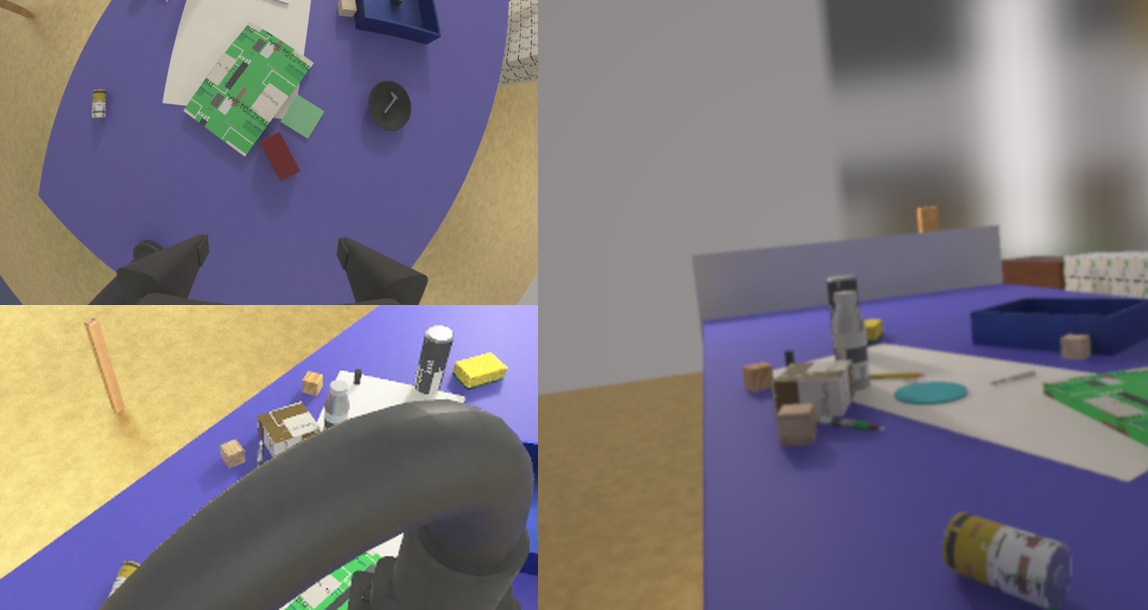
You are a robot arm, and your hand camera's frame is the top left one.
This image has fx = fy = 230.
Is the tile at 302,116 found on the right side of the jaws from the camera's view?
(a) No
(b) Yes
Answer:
(b) Yes
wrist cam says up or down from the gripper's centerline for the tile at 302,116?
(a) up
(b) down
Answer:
(a) up
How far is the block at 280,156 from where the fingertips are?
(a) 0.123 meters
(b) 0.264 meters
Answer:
(b) 0.264 meters
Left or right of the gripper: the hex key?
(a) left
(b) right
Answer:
(b) right
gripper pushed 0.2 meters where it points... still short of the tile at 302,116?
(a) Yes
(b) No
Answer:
(a) Yes
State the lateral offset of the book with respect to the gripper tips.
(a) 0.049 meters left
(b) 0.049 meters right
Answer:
(a) 0.049 meters left
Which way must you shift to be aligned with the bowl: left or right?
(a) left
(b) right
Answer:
(b) right
